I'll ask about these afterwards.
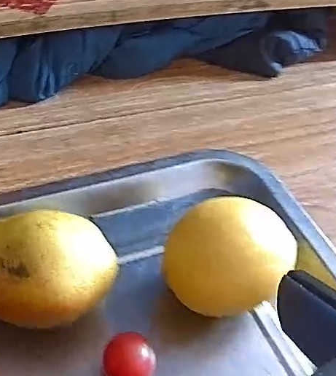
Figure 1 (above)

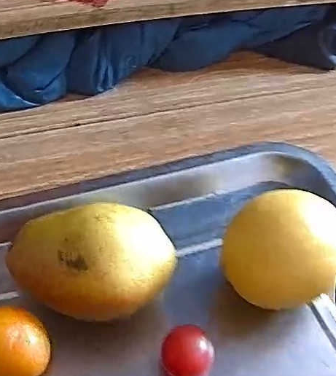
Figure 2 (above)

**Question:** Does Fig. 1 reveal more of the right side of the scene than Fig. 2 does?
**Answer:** yes

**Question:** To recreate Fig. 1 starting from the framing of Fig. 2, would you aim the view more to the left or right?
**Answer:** right

